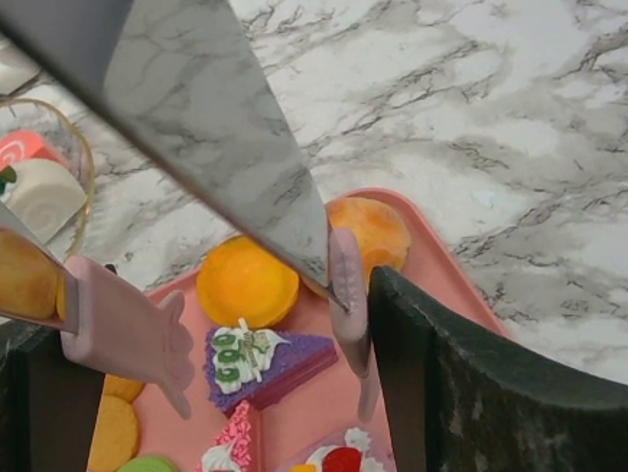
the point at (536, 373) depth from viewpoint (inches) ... 3.2
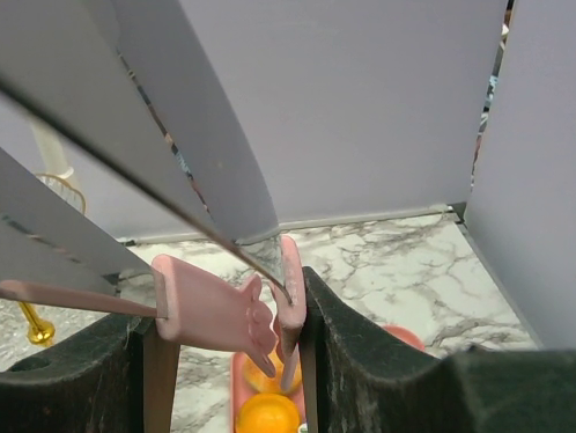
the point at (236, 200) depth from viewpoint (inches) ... 3.7
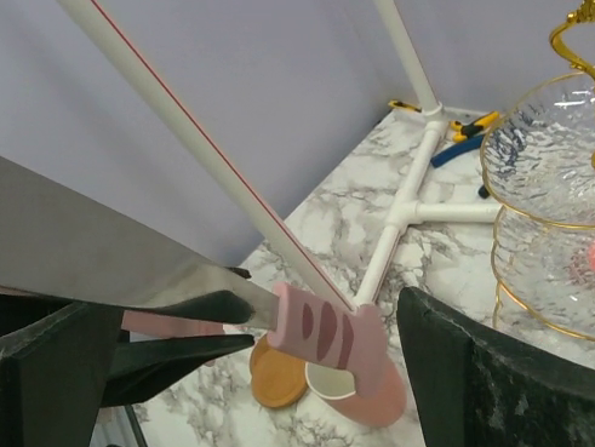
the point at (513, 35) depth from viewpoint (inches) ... 24.8
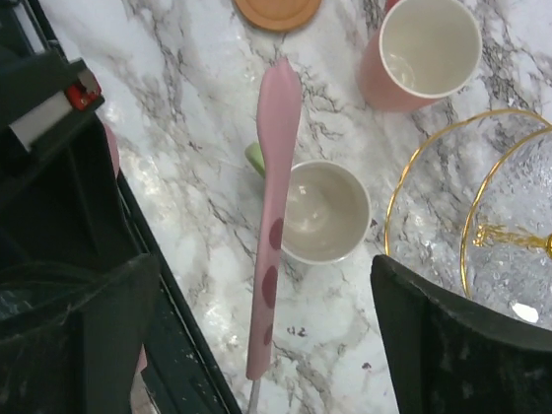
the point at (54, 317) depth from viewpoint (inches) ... 3.4
